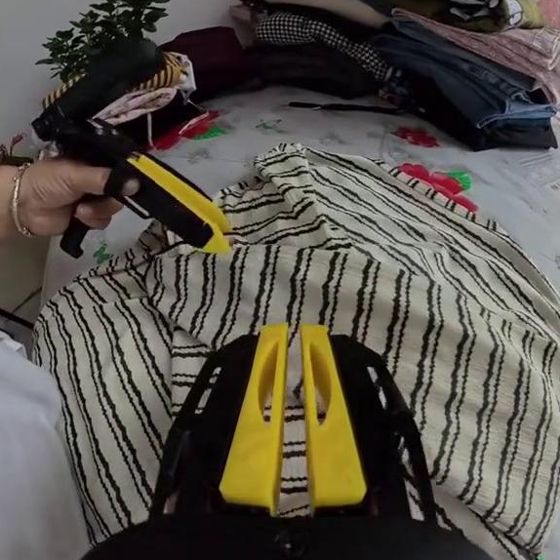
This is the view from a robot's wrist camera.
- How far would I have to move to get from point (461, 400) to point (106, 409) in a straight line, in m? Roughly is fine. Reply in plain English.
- The distance from point (461, 400) to point (106, 409) is 0.38 metres.
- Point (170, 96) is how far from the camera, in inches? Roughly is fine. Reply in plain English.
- Seen from the camera, point (170, 96) lies at a depth of 24 inches.
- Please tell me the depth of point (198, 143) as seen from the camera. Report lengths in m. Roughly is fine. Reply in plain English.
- Point (198, 143) sits 0.63 metres from the camera.
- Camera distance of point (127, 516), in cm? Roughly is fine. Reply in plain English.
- Point (127, 516) sits 18 centimetres from the camera.
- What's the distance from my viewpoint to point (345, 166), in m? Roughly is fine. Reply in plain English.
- Relative to the camera, point (345, 166) sits at a depth of 0.47 metres.
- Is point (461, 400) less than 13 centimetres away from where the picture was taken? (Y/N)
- N
